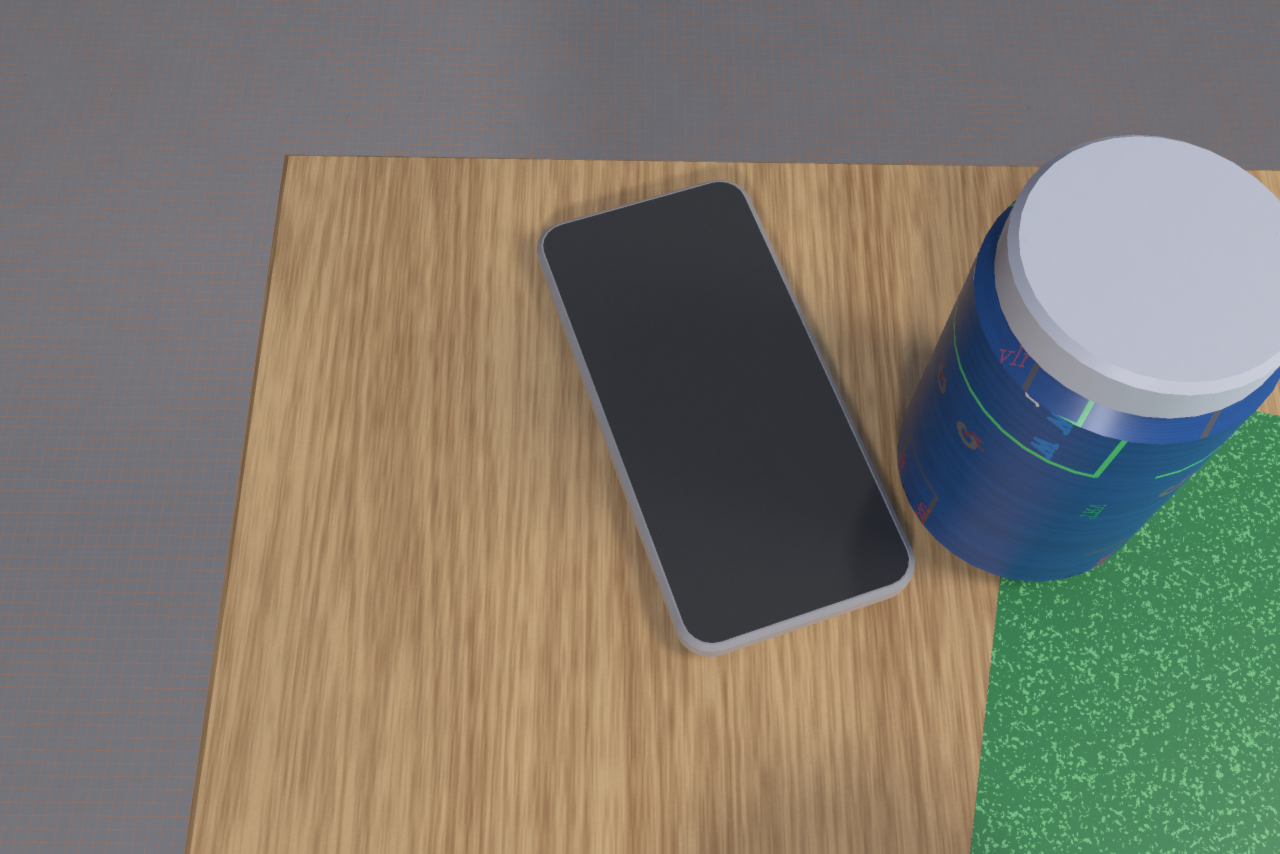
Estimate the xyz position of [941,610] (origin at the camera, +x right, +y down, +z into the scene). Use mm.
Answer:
(85, 52, 380)

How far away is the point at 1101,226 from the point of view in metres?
0.294

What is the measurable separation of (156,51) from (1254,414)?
3.821 feet

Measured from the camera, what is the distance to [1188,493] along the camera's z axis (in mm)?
396

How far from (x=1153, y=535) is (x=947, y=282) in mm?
100

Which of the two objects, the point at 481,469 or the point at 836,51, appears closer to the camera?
the point at 481,469

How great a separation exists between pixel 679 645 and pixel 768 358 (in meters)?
0.091

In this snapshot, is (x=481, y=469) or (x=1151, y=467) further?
(x=481, y=469)

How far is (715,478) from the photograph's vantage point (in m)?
0.387

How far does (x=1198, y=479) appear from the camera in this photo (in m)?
0.398

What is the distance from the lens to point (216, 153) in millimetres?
1252

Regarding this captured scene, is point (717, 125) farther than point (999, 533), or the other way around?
point (717, 125)

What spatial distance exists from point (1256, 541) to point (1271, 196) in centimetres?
13.0

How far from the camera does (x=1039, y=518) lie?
339 millimetres

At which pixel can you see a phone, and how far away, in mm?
(721, 419), 395 mm

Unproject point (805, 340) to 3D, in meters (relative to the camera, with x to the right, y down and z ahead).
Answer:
(0.050, -0.026, 0.407)

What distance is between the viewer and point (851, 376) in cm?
41.1

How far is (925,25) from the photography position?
1.336 metres
